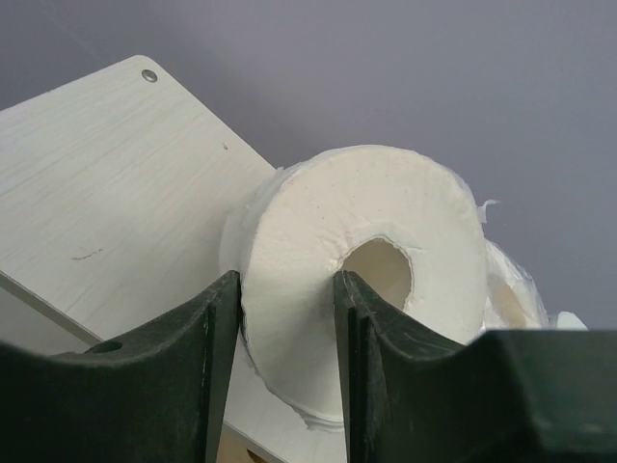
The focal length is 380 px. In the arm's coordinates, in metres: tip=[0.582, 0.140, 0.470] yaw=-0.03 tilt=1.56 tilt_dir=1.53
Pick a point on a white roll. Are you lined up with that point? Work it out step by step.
White roll: at (382, 212)
Going straight down, the gripper lands at: (288, 277)
Error right in the picture ≈ 0.017 m
Error up in the picture ≈ 0.017 m
Picture right, in the arm's axes = (cos(yaw), sin(yaw)) = (cos(-0.03), sin(-0.03)) = (1.000, -0.030)
Picture up, in the arm's axes = (-sin(yaw), cos(yaw)) = (0.030, 1.000)
Move = error right · picture right + error up · picture up = 0.017 · (1.000, -0.030) + 0.017 · (0.030, 1.000) = (0.018, 0.016) m
New position = tip + move = (0.582, 0.140) + (0.018, 0.016) = (0.600, 0.156) m
Distance to move = √(0.018² + 0.016²) = 0.024 m
Lined up (within 0.02 m)? 0.024 ≥ 0.02, so no
